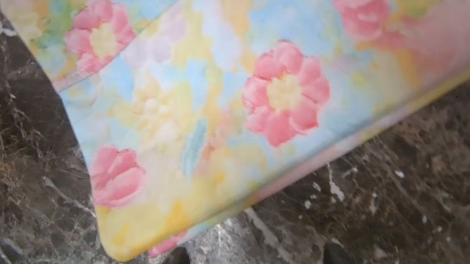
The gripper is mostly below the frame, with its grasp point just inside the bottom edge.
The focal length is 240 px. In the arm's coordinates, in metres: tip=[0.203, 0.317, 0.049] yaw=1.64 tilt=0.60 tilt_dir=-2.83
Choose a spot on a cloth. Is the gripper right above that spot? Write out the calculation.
Cloth: pixel (233, 42)
Spot straight below the gripper: (268, 228)
Offset right in the image ~ -0.017 m
Offset up in the image ~ 0.095 m
Image right, in the arm's axes = (cos(yaw), sin(yaw)) = (cos(1.64), sin(1.64)) = (-0.069, 0.998)
Image up, in the arm's axes = (-sin(yaw), cos(yaw)) = (-0.998, -0.069)
Move = offset right * image right + offset up * image up = -0.017 * (-0.069, 0.998) + 0.095 * (-0.998, -0.069) = (-0.094, -0.024) m
Goal = tip + move = (0.203, 0.317) + (-0.094, -0.024) = (0.109, 0.293) m
Length of the move = sqrt((-0.094)**2 + (-0.024)**2) = 0.097 m
Lined up (within 0.02 m)? 0.097 >= 0.02, so no
